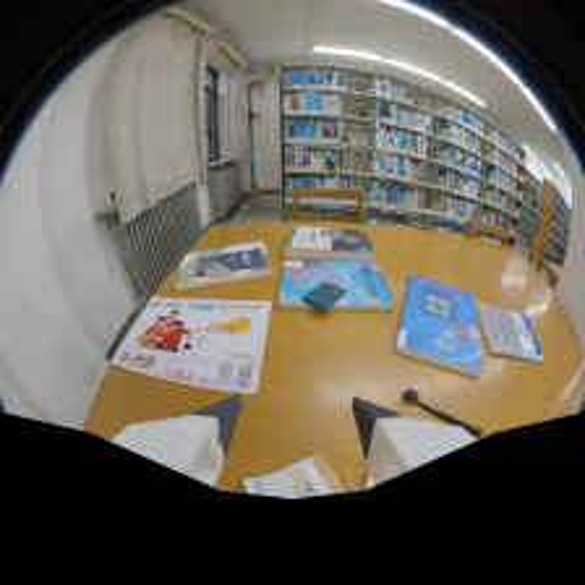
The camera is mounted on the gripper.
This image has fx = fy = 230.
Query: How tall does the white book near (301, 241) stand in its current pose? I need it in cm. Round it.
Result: About 3 cm.
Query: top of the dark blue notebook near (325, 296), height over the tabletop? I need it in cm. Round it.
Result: About 2 cm.
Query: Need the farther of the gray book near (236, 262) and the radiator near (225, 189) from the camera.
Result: The radiator.
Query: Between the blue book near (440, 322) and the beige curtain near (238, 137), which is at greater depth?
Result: The beige curtain.
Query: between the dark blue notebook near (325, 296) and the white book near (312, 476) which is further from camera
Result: The dark blue notebook.
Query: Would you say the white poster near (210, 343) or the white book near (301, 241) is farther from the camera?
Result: The white book.
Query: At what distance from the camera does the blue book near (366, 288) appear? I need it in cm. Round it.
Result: About 51 cm.
